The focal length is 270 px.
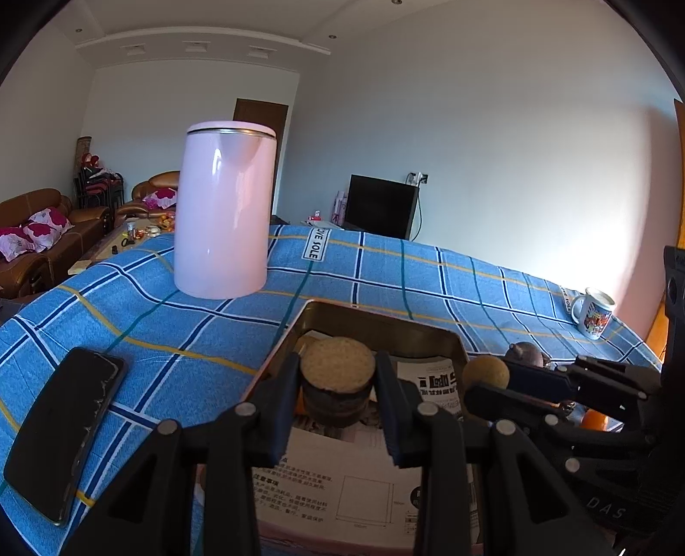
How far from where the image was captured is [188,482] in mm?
49

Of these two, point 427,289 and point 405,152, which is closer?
point 427,289

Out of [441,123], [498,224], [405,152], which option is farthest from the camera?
[405,152]

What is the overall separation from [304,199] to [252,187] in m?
3.326

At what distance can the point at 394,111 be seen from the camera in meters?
1.894

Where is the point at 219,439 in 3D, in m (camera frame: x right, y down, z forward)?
(-0.034, 0.045, 0.058)

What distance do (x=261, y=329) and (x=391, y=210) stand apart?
1678 millimetres

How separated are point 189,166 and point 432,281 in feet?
1.347

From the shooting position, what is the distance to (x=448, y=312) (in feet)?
1.263

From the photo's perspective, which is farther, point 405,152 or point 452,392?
point 405,152

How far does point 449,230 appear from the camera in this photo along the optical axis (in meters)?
1.600

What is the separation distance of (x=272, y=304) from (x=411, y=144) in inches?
75.30

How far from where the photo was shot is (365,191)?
202.2 cm

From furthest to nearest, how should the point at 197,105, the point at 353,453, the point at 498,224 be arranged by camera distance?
the point at 197,105 > the point at 498,224 > the point at 353,453

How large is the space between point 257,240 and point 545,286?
618 millimetres

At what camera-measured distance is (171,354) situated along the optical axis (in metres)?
0.189

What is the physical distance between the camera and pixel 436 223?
1.688 m

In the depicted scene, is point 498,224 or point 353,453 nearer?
point 353,453

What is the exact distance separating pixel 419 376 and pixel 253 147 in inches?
11.64

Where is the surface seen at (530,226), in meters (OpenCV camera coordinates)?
(0.999, -0.289, 1.127)

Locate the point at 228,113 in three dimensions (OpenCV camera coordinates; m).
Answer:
(-1.734, -2.597, 3.263)

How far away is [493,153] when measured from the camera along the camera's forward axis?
1.249 metres

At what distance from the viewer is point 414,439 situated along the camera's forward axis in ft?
0.217
